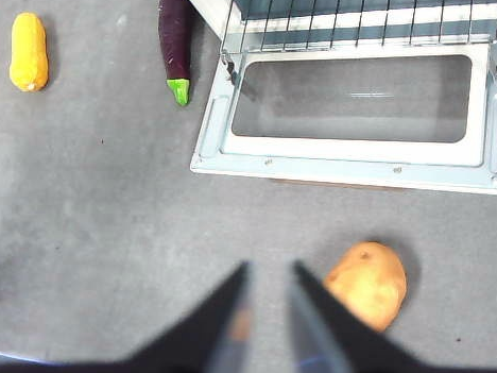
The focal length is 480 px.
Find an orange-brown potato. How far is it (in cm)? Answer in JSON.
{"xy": [366, 281], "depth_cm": 38.0}
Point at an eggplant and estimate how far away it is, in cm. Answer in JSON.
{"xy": [175, 10], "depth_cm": 56.3}
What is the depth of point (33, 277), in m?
0.556
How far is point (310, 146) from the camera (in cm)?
45.0
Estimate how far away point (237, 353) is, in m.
0.103
